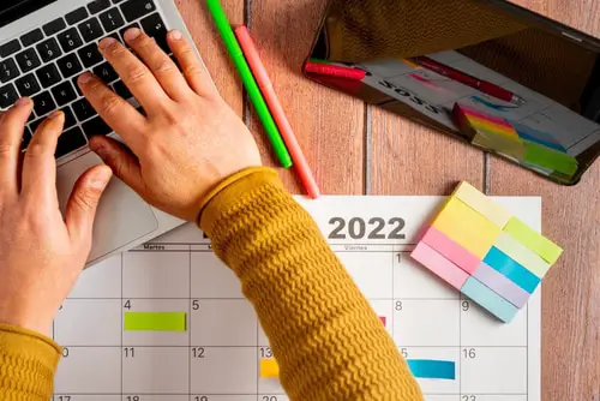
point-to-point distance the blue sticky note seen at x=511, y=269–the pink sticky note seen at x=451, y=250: 5 cm
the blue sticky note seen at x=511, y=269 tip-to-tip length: 5 cm
